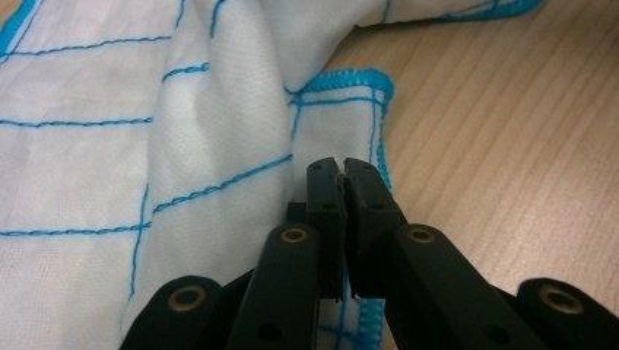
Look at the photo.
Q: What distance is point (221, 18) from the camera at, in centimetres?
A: 9.0
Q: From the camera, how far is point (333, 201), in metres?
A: 0.075
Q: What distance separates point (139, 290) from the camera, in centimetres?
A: 10.2
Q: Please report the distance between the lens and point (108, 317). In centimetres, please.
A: 10.8
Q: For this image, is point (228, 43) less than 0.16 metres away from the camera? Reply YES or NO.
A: YES
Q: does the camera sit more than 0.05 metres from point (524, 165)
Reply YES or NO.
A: YES
